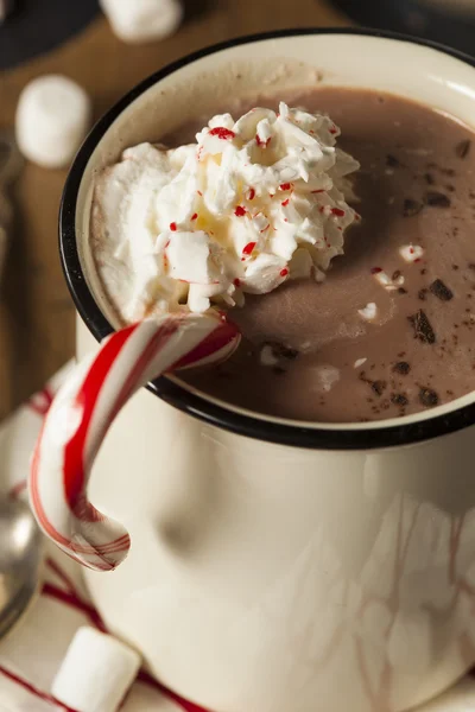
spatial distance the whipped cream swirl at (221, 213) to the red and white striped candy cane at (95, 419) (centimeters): 4.9
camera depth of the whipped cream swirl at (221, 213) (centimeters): 26.7
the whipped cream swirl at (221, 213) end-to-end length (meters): 0.050
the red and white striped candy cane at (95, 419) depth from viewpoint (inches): 9.4
